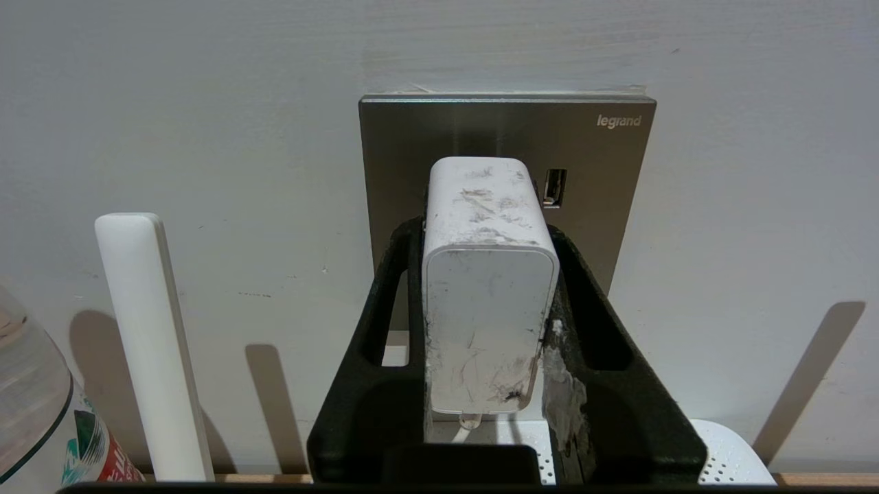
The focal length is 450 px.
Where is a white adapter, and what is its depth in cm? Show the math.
Location: (489, 261)
Edges: (422, 285), (555, 285)
Size in pixels = 555 - 422 = 133 px
Real size ≈ 3.0 cm
Distance from the camera = focal length * real size / size in pixels = 450 * 3.0 / 133 = 10.2 cm
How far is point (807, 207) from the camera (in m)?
0.153
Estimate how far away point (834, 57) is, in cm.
12.8
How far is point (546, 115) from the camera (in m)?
0.126
